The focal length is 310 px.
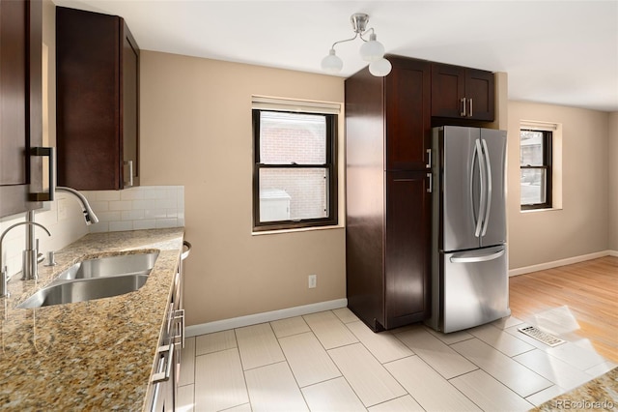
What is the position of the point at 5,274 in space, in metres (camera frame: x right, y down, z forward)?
(-1.14, 0.26, 1.16)

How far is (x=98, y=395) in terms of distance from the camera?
2.02 feet

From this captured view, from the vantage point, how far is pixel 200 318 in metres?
2.65

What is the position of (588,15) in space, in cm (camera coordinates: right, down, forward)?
(178, -121, 197)

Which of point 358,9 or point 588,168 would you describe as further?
point 588,168

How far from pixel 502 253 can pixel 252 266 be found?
229 centimetres

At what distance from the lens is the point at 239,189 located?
2764mm

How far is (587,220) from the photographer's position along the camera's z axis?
484 cm

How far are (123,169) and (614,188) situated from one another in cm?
678

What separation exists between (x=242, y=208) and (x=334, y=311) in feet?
4.47

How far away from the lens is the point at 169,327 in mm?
1197

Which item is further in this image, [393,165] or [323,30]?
[393,165]

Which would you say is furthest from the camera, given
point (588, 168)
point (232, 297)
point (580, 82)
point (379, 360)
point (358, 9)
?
point (588, 168)

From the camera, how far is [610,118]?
16.2 feet

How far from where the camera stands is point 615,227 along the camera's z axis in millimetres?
5004

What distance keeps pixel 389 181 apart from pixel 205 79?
5.77ft

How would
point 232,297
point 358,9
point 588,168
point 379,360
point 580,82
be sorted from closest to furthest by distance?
point 358,9 < point 379,360 < point 232,297 < point 580,82 < point 588,168

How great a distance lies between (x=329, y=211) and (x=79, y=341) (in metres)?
2.57

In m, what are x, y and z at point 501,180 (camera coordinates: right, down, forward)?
(1.74, -0.23, 2.79)

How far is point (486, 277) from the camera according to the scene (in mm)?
2734

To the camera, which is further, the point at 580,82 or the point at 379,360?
the point at 580,82

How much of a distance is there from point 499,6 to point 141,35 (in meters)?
2.34

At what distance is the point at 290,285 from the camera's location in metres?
2.96
